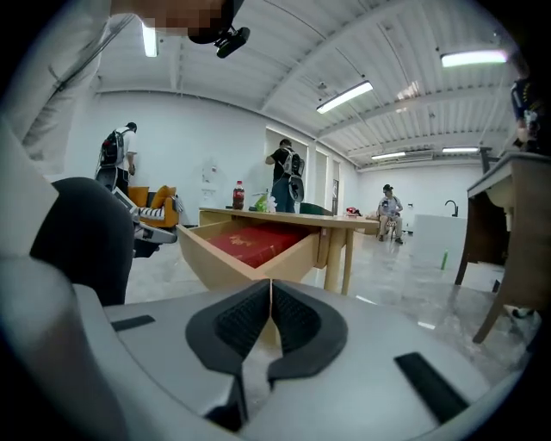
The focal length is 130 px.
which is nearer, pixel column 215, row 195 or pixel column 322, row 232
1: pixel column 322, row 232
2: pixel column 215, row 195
1
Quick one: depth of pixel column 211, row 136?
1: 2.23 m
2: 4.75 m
1
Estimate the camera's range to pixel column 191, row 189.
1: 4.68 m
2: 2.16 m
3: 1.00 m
2
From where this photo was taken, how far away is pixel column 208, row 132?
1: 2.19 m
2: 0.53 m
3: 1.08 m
1
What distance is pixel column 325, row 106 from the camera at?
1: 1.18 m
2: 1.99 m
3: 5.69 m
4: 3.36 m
2
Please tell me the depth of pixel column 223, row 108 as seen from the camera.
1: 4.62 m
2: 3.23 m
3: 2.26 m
3
